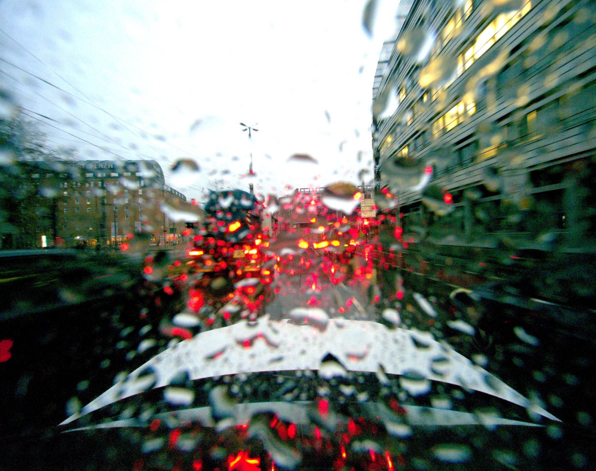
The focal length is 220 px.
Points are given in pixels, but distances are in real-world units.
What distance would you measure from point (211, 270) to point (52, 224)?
43.3 meters

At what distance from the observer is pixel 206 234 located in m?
9.16

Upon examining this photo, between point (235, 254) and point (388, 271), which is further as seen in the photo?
point (388, 271)

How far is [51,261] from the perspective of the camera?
2128 millimetres

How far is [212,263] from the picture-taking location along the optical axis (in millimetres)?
8221

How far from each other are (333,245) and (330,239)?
48 centimetres

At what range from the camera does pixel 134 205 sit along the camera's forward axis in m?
73.1

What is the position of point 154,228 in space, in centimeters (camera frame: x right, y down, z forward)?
(-4862, -197, 7357)

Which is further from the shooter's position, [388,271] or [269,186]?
[388,271]

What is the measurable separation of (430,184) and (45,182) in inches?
1708

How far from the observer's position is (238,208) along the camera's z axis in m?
8.99

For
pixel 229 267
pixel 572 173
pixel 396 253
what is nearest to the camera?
pixel 229 267

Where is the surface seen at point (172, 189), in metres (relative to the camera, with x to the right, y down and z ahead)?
(-9.59, -3.23, 16.44)

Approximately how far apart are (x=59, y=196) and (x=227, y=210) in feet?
124

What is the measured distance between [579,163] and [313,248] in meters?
13.3

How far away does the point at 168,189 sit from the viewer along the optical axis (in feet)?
53.5

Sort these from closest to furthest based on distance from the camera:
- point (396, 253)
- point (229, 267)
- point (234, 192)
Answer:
point (229, 267) → point (234, 192) → point (396, 253)

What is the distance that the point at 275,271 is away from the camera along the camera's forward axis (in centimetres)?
907

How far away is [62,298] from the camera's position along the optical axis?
2.05 metres

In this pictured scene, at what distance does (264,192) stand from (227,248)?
2.67 meters

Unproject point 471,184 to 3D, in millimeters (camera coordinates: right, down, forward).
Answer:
(8676, -2497, 11393)

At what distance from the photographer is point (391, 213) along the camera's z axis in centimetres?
3420

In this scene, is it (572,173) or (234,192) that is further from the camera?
(572,173)
